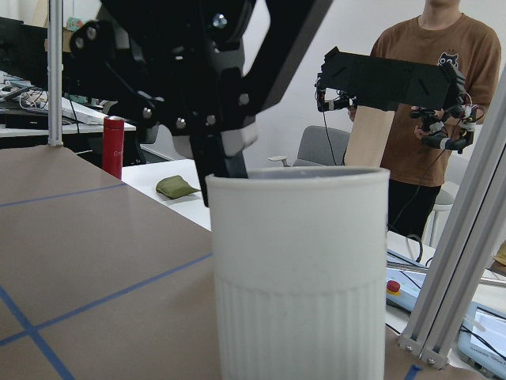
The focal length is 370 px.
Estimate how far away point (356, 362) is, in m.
0.156
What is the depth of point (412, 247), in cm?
117.2
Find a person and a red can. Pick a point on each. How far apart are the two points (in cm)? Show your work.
Person: pixel (415, 150), depth ≈ 149.7 cm
Red can: pixel (113, 146), depth ≈ 121.0 cm
Difference across the image ≈ 112.6 cm
Depth difference = 149.7 - 121.0 = 28.7 cm
Distance = sqrt(difference across the image^2 + depth difference^2) = sqrt(112.6^2 + 28.7^2) = 116.2 cm
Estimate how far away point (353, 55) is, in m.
1.164
